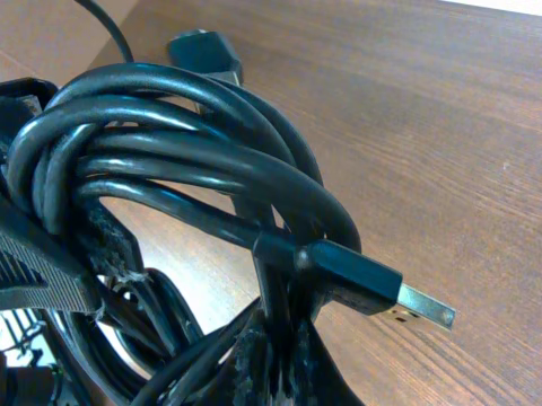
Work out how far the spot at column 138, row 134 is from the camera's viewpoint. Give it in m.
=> 0.08 m
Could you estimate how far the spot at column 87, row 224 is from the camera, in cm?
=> 11 cm
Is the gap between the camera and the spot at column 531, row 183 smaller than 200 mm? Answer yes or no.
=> no
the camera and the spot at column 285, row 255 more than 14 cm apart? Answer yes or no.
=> no
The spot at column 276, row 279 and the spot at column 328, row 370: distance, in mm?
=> 30 mm
